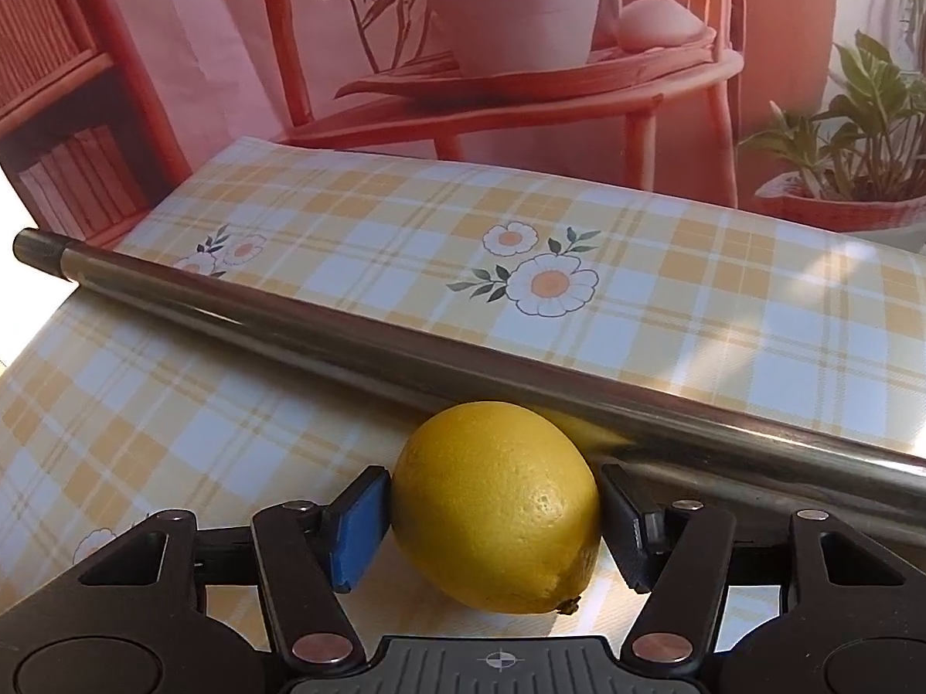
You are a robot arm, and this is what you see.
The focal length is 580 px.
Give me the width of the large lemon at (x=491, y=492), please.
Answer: About 4.6cm.
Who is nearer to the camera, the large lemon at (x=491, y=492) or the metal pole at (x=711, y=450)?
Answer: The large lemon.
